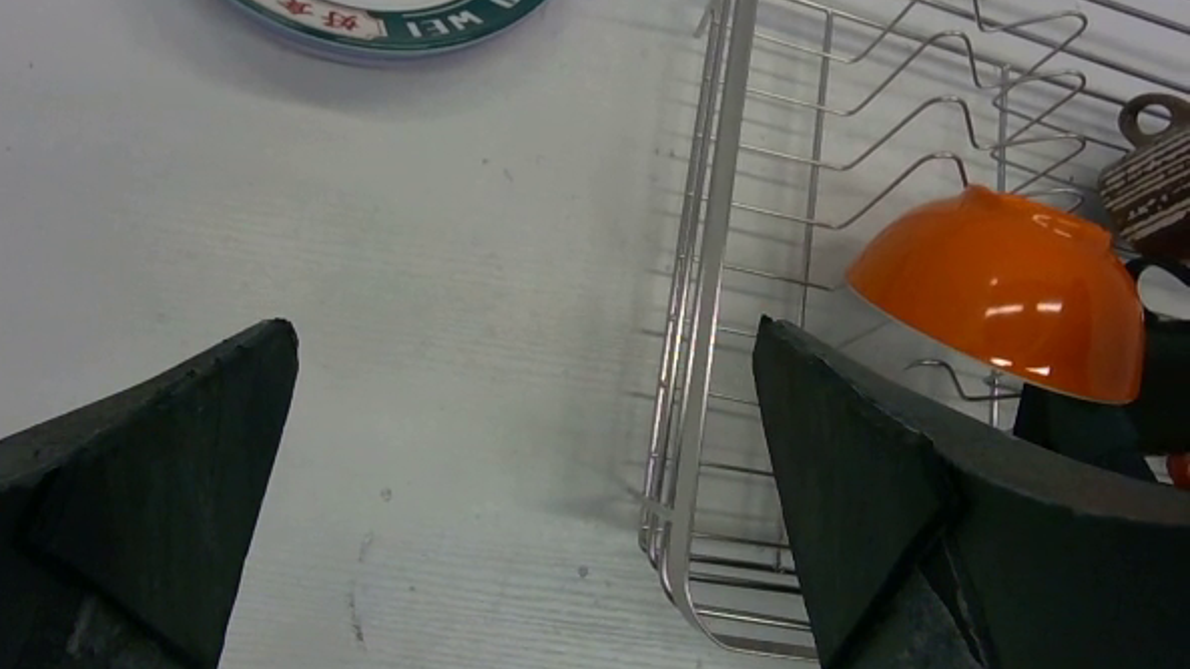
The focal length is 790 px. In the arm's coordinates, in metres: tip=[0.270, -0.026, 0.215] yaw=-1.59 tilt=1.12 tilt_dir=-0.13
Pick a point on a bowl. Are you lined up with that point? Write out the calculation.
Bowl: at (1000, 288)
Going straight down, the gripper lands at: (428, 423)
Gap right in the picture ~ 0.202 m
Gap up in the picture ~ 0.046 m
Picture right, in the arm's axes = (cos(yaw), sin(yaw)) = (cos(-1.59), sin(-1.59)) = (-0.019, -1.000)
Picture up, in the arm's axes = (-sin(yaw), cos(yaw)) = (1.000, -0.019)
Move = gap right * picture right + gap up * picture up = 0.202 * (-0.019, -1.000) + 0.046 * (1.000, -0.019) = (0.042, -0.203) m
New position = tip + move = (0.270, -0.026) + (0.042, -0.203) = (0.312, -0.229) m
Distance to move = sqrt(0.042**2 + (-0.203)**2) = 0.207 m
Lined up (within 0.02 m)? 0.207 >= 0.02, so no
